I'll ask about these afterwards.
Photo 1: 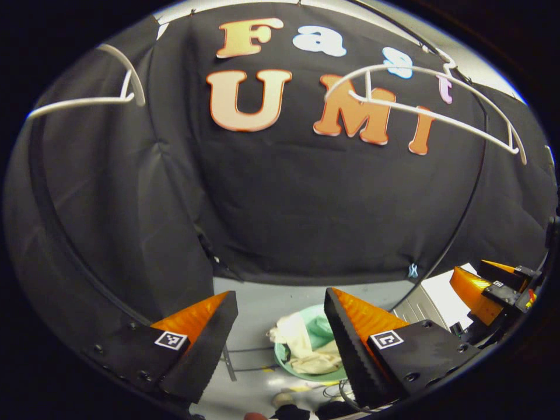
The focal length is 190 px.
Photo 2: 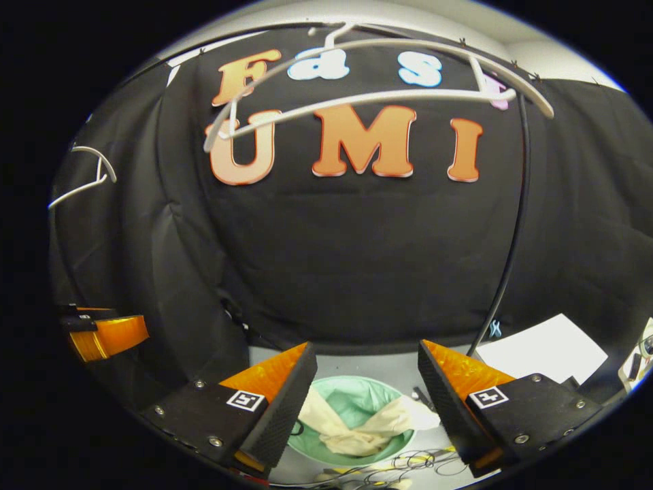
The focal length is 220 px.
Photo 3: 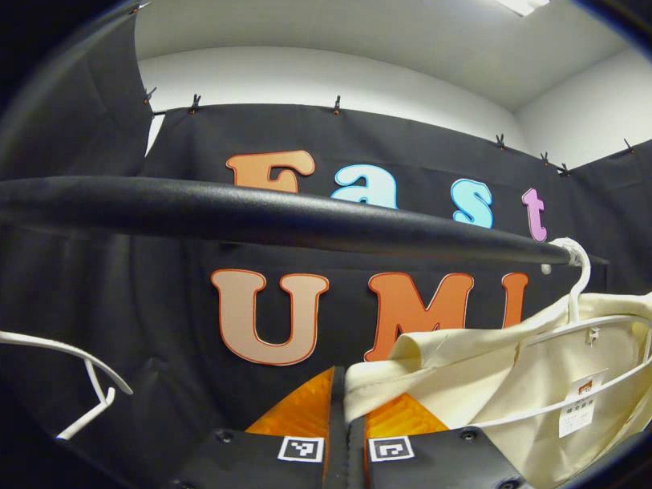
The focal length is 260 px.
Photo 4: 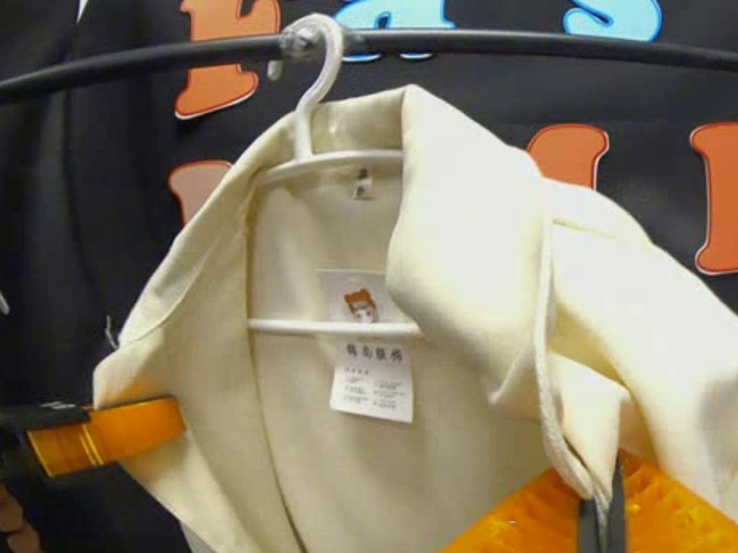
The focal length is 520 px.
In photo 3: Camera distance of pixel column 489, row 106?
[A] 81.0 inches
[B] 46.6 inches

B

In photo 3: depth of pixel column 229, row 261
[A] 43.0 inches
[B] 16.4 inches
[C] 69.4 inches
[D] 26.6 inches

D

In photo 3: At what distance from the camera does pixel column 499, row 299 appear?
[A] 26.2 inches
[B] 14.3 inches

A

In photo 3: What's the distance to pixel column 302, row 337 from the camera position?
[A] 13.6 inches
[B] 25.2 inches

B

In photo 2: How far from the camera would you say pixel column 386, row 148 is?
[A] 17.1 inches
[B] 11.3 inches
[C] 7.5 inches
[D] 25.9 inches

D

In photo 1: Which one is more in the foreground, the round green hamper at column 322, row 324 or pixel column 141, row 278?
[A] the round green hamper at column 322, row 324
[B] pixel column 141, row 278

B

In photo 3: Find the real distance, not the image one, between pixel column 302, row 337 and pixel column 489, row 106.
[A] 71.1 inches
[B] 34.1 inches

A

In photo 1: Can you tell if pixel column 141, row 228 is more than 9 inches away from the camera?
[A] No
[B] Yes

B

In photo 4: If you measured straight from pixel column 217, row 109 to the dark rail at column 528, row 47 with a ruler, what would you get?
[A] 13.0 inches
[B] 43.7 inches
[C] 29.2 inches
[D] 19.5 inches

C

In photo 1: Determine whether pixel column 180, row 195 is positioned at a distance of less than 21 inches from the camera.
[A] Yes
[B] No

B

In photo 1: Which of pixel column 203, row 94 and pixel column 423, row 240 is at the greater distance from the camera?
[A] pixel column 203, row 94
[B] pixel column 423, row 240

B

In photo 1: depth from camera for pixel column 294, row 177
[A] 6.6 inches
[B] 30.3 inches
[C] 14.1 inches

B

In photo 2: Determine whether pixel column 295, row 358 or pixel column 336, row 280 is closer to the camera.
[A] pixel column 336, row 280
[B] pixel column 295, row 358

B

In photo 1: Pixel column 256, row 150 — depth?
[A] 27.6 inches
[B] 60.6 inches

A

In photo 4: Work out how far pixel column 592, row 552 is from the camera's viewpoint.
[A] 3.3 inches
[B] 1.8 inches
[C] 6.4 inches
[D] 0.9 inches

A

